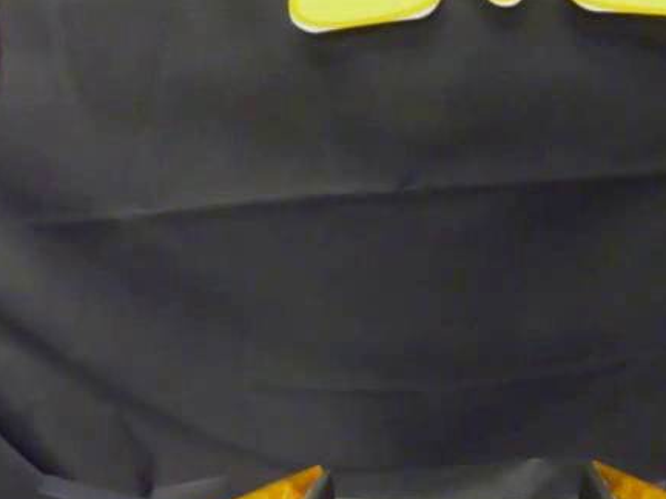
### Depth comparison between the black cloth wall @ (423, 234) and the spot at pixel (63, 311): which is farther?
the spot at pixel (63, 311)

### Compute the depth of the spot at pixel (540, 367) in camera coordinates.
25.0 inches

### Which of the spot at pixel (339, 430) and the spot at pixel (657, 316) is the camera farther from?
the spot at pixel (339, 430)

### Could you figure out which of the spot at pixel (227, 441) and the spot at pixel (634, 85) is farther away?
the spot at pixel (227, 441)

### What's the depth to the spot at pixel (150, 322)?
25.9 inches

